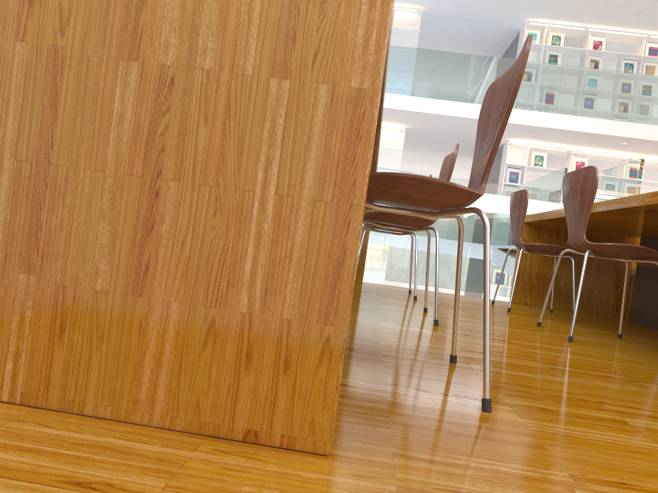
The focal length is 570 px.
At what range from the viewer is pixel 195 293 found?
0.71 meters

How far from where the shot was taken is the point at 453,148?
1110cm

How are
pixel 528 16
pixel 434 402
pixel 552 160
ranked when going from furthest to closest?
pixel 552 160 → pixel 528 16 → pixel 434 402

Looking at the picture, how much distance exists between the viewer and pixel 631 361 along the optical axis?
6.24 feet

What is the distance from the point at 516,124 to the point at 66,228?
8.55m

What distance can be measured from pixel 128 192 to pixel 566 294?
3.70m

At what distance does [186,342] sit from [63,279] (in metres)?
0.18

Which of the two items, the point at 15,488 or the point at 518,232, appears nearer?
the point at 15,488

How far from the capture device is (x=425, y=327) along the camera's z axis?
6.69 ft

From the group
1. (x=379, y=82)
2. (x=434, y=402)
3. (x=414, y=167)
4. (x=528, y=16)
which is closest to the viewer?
(x=379, y=82)

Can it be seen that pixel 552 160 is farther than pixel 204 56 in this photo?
Yes

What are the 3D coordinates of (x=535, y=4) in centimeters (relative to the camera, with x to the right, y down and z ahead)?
(324, -379, 894)

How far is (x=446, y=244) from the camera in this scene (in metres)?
3.96

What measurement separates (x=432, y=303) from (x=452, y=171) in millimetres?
1080

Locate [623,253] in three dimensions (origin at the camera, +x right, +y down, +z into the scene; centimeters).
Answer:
(115, 3, 223)

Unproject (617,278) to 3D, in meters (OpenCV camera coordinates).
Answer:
(1.96, 0.22, 3.86)

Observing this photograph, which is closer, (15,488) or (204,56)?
(15,488)

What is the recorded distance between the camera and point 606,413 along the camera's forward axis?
1.12m

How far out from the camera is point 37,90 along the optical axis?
0.73 m

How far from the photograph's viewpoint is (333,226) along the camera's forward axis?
2.29ft

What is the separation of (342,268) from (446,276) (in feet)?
11.0

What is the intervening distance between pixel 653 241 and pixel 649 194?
1620 millimetres

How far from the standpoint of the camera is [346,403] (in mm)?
943
